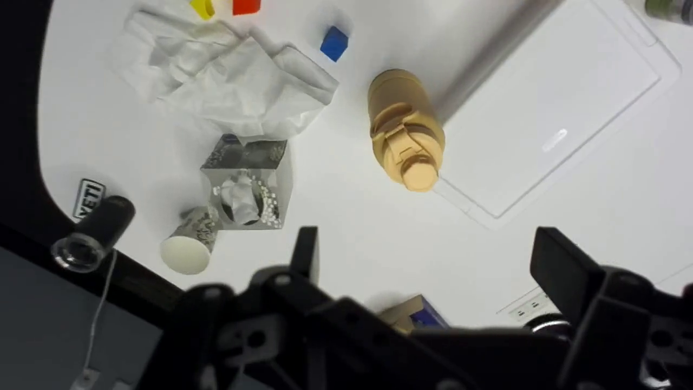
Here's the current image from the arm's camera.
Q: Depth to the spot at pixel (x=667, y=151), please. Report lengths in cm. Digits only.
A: 70.1
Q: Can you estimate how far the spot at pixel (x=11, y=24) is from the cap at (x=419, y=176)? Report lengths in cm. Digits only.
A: 148.5
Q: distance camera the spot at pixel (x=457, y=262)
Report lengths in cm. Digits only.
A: 84.3
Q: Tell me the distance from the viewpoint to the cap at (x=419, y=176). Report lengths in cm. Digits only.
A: 44.1
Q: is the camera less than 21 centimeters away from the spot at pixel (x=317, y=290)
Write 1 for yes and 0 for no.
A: 1
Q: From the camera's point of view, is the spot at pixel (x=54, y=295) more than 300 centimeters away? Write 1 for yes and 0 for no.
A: 0
